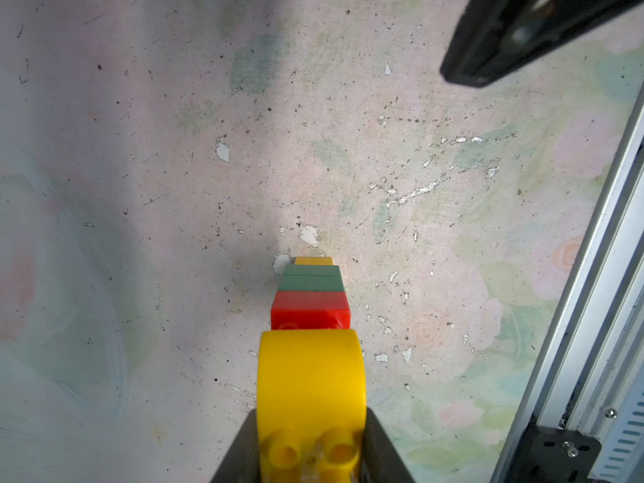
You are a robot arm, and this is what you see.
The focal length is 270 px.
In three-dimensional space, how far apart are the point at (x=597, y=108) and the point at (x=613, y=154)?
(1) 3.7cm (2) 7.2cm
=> 1
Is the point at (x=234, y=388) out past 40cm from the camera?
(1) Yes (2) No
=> 2
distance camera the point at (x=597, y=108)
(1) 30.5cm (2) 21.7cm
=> 2
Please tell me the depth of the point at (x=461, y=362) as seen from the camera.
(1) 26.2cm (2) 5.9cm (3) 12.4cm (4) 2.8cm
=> 1
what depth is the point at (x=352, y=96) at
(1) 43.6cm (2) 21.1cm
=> 2
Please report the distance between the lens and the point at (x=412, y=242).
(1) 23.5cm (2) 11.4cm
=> 1
